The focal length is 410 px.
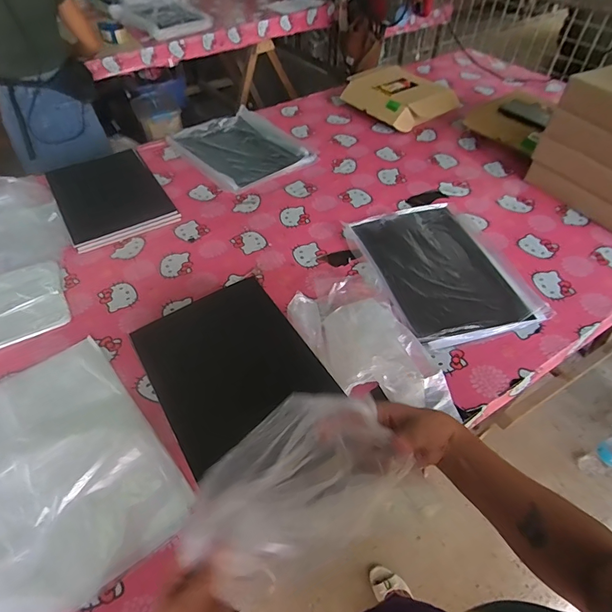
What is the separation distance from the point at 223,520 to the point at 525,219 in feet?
3.41

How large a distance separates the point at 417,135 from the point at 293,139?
0.42 m

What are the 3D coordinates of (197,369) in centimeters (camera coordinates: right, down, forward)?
(-16.8, 9.9, 62.0)

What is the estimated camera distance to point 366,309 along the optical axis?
794 mm

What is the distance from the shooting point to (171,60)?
2116 mm

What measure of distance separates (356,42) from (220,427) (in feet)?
7.87

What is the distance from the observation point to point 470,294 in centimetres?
86.4

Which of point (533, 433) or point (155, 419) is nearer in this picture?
point (155, 419)

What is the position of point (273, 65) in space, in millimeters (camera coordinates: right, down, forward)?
(-196, -1429, 2522)

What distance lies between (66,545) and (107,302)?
47.6cm

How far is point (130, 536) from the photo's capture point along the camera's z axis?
1.791ft

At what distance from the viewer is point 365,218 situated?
1.02 m

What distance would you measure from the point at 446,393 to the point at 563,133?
824 mm

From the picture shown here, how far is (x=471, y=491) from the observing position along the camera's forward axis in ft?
1.45

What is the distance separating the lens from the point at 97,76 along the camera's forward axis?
6.389ft

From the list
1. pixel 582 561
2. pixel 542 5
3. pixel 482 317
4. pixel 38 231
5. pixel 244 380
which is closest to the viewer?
pixel 582 561

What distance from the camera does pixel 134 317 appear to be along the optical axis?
2.732 feet

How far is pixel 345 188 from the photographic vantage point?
114.5 cm

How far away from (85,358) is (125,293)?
0.18m

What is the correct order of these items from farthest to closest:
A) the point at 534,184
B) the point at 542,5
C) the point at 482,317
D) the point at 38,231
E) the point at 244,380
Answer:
the point at 542,5, the point at 534,184, the point at 38,231, the point at 482,317, the point at 244,380

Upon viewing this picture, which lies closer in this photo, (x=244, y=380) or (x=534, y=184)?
(x=244, y=380)

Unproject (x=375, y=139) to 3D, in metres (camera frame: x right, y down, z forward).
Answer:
(0.221, -0.530, 1.348)

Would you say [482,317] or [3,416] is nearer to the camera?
[3,416]
